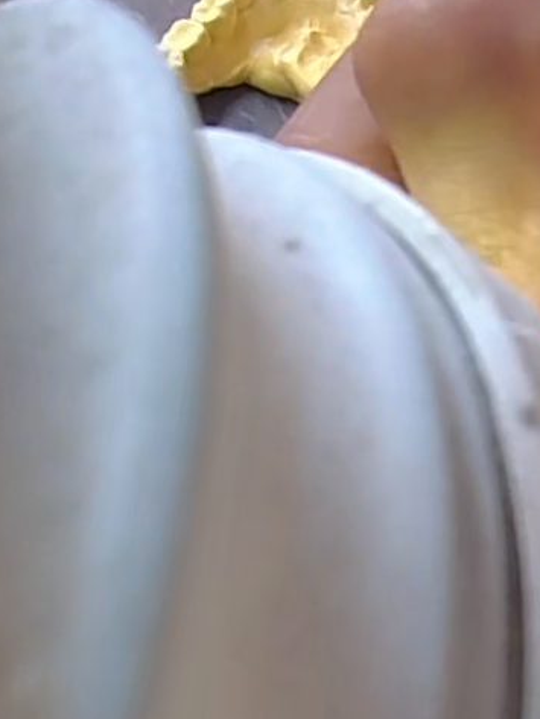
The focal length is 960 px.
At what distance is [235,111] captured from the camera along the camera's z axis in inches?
9.30

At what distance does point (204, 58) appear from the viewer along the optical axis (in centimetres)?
22.9

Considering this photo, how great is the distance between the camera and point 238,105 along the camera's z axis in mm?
236

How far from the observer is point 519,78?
0.086 m

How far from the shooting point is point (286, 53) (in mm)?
232

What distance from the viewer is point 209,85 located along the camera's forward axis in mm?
233

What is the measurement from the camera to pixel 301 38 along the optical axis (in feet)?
0.763

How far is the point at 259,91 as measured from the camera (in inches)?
9.41

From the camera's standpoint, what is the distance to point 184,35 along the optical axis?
0.226 m
